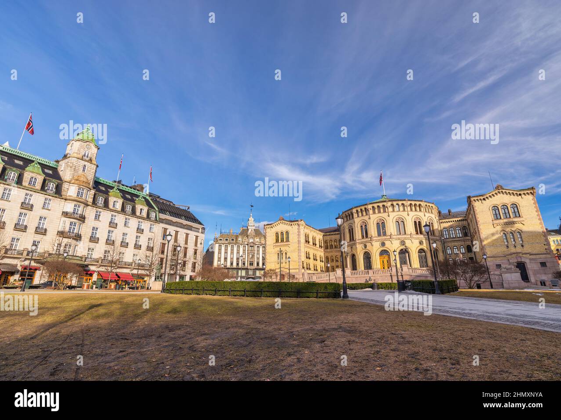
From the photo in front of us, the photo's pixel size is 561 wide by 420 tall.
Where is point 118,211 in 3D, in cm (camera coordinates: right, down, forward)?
(-2890, 39, 4412)

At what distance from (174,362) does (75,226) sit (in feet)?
145

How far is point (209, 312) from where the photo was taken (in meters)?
11.5

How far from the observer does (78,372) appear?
4232 millimetres

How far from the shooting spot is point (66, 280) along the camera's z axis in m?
31.6

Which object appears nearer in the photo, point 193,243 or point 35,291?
point 35,291

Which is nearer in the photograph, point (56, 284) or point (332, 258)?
point (56, 284)

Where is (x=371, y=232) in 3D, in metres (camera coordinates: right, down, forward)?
(20.46, 5.04, 55.94)

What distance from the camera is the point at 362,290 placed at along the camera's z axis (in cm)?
3170

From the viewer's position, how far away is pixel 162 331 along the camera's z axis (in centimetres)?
772

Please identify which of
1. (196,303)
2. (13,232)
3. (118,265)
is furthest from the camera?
(118,265)

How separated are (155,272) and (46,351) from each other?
44495 mm

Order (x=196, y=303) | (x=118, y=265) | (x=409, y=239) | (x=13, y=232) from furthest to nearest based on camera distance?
(x=409, y=239) → (x=118, y=265) → (x=13, y=232) → (x=196, y=303)

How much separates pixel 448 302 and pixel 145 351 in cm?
1597

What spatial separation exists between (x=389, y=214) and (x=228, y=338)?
5489 centimetres

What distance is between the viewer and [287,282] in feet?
63.0

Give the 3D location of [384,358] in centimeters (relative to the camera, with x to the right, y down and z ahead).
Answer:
(201, 287, 481)

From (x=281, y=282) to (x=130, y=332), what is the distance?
497 inches

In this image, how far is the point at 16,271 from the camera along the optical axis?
102 ft

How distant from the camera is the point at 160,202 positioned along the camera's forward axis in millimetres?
57346

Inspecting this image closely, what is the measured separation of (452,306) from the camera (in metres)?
12.5

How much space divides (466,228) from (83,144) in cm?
8119
